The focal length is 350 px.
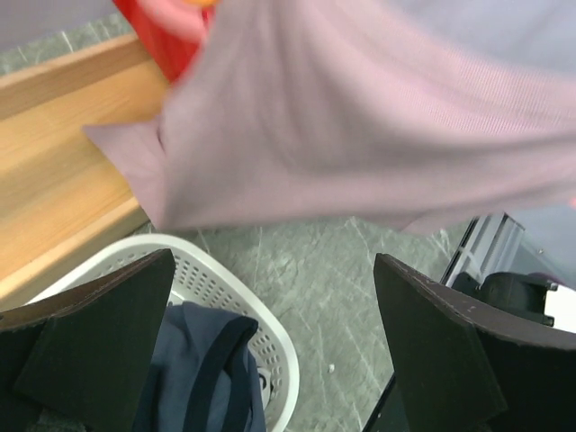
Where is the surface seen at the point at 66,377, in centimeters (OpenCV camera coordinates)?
(-5.0, 3.6, 7.9)

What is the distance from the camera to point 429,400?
0.298ft

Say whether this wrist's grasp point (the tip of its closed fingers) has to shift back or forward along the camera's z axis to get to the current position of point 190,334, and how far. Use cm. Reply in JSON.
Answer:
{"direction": "forward", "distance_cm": 14.8}

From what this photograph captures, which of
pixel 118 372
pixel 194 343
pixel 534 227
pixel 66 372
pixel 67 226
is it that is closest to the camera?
pixel 66 372

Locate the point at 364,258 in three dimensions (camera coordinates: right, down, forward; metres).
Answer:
(0.117, 0.061, 0.536)

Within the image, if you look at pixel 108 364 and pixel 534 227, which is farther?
pixel 534 227

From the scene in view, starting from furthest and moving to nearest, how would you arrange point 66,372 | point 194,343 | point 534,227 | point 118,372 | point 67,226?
point 534,227 > point 67,226 > point 194,343 > point 118,372 > point 66,372

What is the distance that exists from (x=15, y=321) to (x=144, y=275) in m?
0.048

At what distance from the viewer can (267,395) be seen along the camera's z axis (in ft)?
1.116

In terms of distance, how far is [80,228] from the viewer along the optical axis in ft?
1.375

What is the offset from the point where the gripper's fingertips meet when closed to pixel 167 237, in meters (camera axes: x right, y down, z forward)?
(-0.117, 0.002, 0.214)

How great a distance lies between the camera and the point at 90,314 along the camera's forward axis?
0.088m

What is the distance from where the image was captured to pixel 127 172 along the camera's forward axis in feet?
1.316

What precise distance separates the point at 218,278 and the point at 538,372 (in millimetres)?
335

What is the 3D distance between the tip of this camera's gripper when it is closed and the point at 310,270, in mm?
356

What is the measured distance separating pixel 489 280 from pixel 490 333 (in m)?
0.445

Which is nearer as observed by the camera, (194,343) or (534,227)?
(194,343)

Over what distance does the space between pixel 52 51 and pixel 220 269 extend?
444 mm

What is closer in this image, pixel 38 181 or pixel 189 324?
pixel 189 324

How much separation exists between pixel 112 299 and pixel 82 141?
1.479 feet

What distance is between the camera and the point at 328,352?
454mm

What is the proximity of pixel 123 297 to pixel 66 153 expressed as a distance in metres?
0.437

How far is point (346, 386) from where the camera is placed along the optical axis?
0.442 metres

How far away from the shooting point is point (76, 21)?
0.553m

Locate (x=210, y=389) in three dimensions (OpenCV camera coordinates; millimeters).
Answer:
(-60, 133, 272)

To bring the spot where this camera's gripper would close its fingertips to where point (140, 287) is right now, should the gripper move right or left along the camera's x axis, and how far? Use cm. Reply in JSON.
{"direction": "left", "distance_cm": 4.3}

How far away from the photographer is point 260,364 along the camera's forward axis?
0.361m
